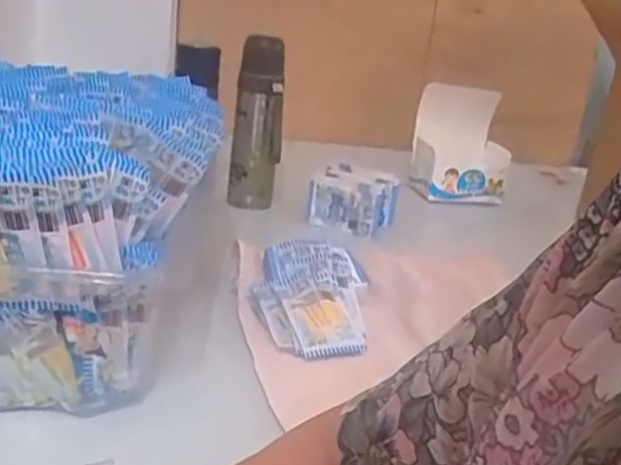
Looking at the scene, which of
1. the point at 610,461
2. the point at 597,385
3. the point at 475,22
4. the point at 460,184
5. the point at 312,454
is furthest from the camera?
the point at 475,22

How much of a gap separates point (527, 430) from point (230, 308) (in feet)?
1.86

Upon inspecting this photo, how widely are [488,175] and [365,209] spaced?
0.31 metres

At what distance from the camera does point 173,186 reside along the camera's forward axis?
1.969 feet

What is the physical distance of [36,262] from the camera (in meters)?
0.47

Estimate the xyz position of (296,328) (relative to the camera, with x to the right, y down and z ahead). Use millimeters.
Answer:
(-13, 91, 661)

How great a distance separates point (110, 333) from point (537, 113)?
142.6cm

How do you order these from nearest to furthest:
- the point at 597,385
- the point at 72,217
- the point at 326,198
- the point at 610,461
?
the point at 610,461
the point at 597,385
the point at 72,217
the point at 326,198

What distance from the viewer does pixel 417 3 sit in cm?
144.6

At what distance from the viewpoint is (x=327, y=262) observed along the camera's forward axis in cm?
76.1

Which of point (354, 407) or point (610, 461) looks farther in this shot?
point (354, 407)

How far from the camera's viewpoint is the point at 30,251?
467mm

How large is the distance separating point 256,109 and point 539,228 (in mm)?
761

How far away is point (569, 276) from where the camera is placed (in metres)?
0.26

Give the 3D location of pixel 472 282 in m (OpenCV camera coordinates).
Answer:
(0.215, 0.066, 0.933)

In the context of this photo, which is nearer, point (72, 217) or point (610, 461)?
point (610, 461)

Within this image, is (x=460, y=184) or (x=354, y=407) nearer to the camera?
(x=354, y=407)

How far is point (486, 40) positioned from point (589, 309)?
4.811 ft

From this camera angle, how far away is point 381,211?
3.280 feet

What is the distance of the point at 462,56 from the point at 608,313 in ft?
4.68

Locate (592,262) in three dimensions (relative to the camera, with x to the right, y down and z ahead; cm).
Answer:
(9.8, 1.0, 24.4)

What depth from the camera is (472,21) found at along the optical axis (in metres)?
1.55

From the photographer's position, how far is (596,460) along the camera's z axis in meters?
0.19
